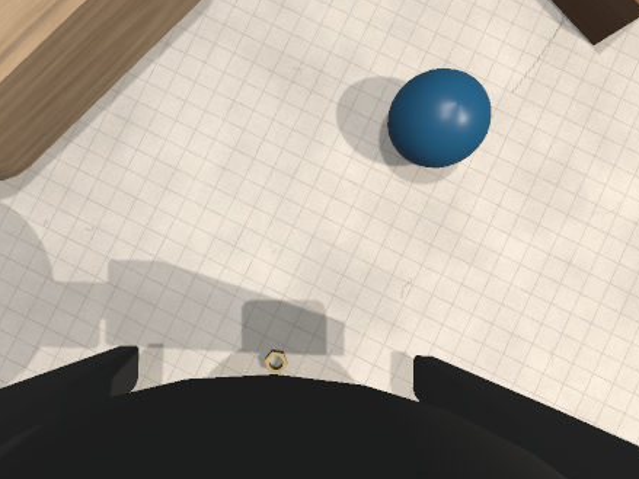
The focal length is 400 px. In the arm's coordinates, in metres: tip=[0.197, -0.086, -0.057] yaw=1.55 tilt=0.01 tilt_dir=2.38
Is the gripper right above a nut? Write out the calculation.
Nut: pixel (280, 367)
Where the gripper would land: (275, 345)
Error right in the picture ≈ 0.002 m
Error up in the picture ≈ -0.010 m
Picture right, in the arm's axes = (cos(yaw), sin(yaw)) = (cos(1.55), sin(1.55)) = (0.021, 1.000)
Picture up, in the arm's axes = (-sin(yaw), cos(yaw)) = (-1.000, 0.021)
Move = error right × picture right + error up × picture up = 0.002 × (0.021, 1.000) + (-0.010) × (-1.000, 0.021) = (0.010, 0.002) m
Target = tip + move = (0.197, -0.086) + (0.010, 0.002) = (0.207, -0.084) m
Length of the move = √(0.010² + 0.002²) = 0.010 m
Lined up (within 0.02 m)? 0.010 < 0.02, so yes
